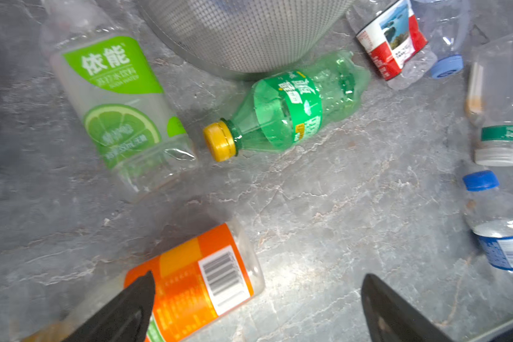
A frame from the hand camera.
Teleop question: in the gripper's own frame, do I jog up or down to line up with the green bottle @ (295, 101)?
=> Up.
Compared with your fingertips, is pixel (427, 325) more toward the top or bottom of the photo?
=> Bottom.
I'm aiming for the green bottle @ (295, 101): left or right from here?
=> Right.
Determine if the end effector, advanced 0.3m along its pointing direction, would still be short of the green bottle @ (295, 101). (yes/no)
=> No
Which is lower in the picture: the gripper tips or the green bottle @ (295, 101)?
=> The gripper tips.
